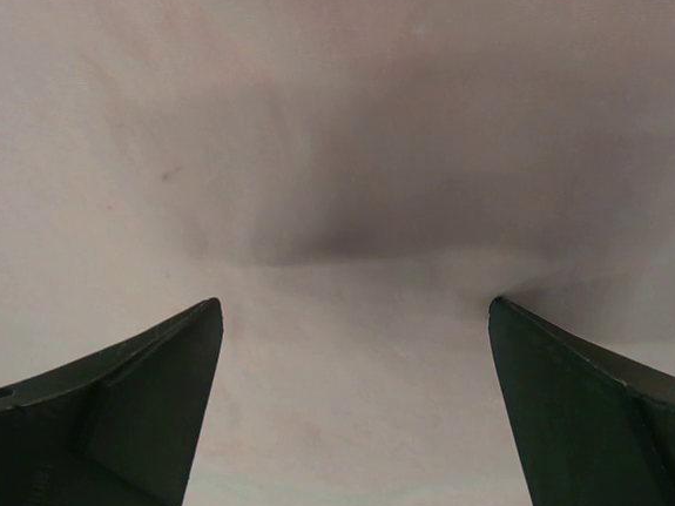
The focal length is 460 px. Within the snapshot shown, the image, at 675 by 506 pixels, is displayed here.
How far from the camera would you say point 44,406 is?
0.225 ft

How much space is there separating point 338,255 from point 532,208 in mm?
62

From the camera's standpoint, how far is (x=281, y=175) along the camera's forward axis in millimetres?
141

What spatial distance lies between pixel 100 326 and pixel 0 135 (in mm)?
94

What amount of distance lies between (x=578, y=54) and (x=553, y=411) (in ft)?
0.262

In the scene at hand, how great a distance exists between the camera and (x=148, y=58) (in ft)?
0.430

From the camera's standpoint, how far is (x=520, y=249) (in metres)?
0.133

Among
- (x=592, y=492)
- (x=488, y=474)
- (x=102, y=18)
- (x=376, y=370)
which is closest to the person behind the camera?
(x=592, y=492)

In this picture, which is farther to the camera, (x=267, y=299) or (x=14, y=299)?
(x=14, y=299)

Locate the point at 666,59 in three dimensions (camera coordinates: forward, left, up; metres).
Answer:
(0.096, -0.071, 0.042)

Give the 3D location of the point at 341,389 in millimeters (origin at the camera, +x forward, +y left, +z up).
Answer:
(196, -2, -58)

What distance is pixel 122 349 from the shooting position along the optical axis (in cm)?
10.2

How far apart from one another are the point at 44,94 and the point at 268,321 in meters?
0.107

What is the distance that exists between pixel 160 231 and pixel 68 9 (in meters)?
0.073

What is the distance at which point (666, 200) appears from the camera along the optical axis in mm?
112

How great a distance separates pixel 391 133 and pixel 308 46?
3.0 cm

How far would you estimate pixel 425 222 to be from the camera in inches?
5.38

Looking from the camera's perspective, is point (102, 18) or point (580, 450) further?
point (102, 18)

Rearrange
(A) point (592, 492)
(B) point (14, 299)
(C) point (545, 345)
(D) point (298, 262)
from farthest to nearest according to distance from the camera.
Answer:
(B) point (14, 299) > (D) point (298, 262) > (C) point (545, 345) > (A) point (592, 492)

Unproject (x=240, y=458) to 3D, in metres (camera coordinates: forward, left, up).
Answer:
(0.261, 0.055, -0.116)

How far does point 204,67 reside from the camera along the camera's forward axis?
0.128 meters

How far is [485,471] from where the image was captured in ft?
0.666

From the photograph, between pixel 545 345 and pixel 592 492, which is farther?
pixel 545 345
